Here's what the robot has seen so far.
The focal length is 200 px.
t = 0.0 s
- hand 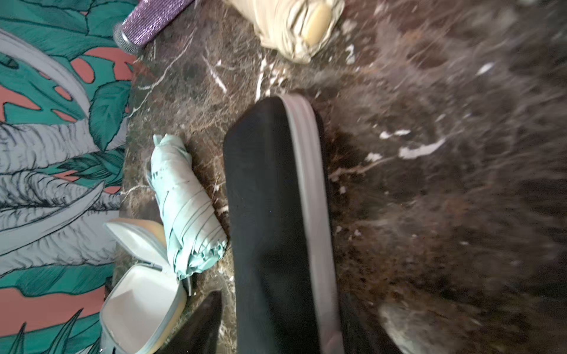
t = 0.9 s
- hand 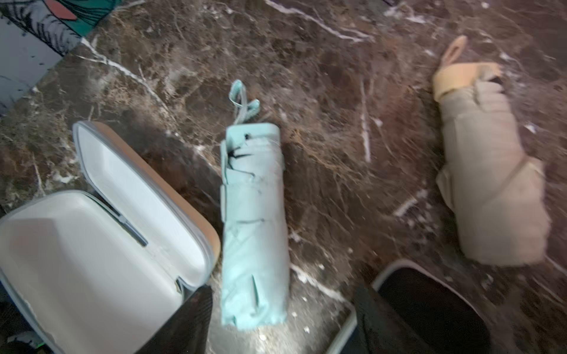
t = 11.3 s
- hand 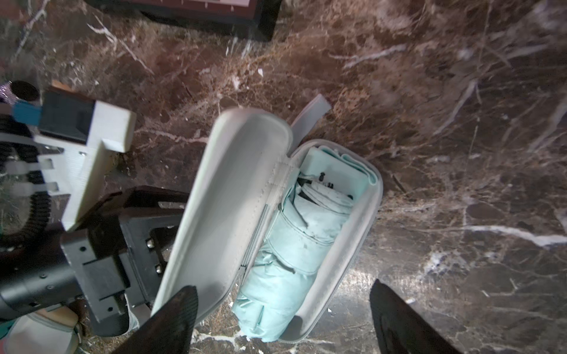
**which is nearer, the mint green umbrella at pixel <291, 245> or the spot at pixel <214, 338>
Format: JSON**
{"value": "mint green umbrella at pixel <291, 245>"}

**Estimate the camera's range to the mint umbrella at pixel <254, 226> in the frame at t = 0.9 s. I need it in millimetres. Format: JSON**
{"value_mm": 163}

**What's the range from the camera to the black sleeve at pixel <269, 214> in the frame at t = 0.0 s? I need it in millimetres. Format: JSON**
{"value_mm": 106}

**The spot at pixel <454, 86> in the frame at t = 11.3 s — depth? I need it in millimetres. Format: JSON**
{"value_mm": 153}

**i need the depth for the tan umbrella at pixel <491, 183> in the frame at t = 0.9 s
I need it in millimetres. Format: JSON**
{"value_mm": 153}

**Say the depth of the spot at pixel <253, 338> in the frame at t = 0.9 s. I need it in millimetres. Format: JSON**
{"value_mm": 187}

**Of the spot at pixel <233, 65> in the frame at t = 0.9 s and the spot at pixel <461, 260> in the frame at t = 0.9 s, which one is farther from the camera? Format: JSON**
{"value": "spot at pixel <233, 65> in the frame at t = 0.9 s"}

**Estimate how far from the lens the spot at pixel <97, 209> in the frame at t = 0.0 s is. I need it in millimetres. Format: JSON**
{"value_mm": 453}

